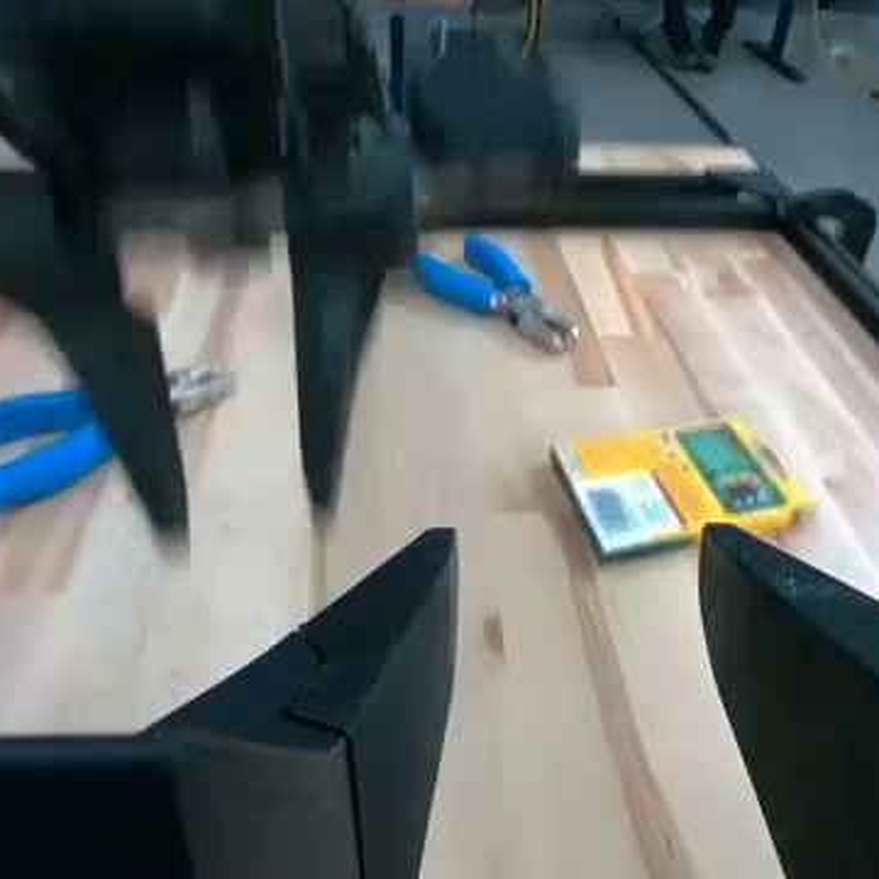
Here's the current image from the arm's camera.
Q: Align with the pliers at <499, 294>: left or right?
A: left
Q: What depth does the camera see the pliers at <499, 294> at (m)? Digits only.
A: 0.515
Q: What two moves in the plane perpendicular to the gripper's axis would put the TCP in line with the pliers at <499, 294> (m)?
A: left: 0.024 / down: 0.041
